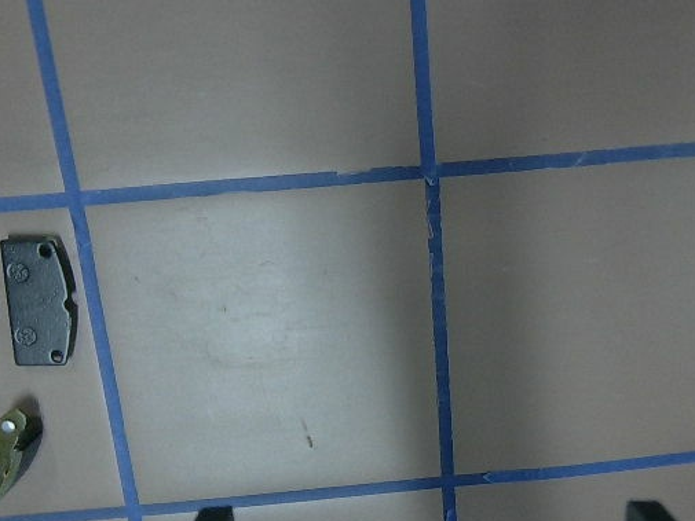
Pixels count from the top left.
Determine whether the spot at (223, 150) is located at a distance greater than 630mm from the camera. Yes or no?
no

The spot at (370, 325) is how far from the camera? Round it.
around 46cm

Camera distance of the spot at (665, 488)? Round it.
around 49cm

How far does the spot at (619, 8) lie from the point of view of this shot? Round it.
around 42cm

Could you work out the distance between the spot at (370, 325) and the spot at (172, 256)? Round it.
around 15cm

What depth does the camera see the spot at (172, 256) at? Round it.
around 45cm

